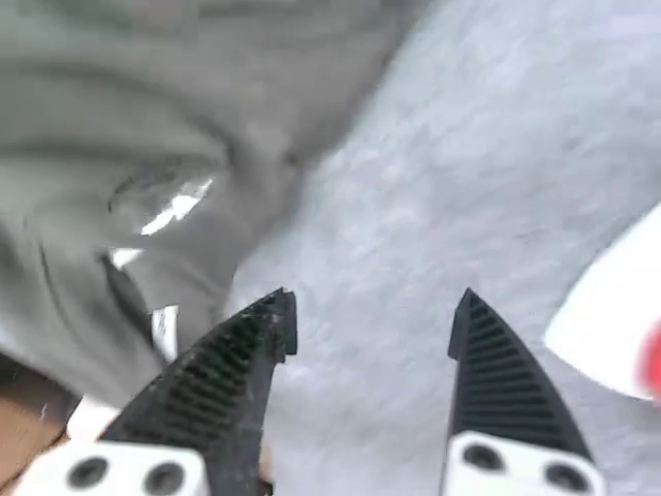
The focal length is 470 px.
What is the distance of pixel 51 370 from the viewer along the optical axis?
0.817ft

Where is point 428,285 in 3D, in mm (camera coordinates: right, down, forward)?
(41, 18, 188)

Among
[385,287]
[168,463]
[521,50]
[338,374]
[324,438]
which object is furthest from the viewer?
[324,438]

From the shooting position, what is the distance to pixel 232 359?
0.104m

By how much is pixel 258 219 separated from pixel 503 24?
0.103 m

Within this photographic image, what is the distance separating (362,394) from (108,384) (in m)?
0.133

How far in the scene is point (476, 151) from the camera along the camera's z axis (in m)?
0.153

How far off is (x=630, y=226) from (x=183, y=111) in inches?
6.13

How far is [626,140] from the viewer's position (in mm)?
146

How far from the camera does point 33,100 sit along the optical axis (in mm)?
162

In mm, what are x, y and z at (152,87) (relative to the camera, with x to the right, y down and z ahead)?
(-56, -50, 154)

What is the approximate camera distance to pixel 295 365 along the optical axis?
22.6 cm

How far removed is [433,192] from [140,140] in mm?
104

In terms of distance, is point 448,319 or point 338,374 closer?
point 448,319

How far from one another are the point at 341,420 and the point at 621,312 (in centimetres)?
14.4

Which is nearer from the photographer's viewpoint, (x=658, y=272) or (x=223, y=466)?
(x=223, y=466)

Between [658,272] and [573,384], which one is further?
[573,384]

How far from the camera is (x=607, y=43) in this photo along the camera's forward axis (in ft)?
0.429

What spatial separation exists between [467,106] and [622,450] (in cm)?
19.8

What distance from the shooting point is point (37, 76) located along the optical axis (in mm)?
156

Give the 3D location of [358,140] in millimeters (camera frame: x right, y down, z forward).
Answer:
(11, -34, 156)

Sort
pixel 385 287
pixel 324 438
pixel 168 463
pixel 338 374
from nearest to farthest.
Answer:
pixel 168 463
pixel 385 287
pixel 338 374
pixel 324 438

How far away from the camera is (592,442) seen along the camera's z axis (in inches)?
9.09
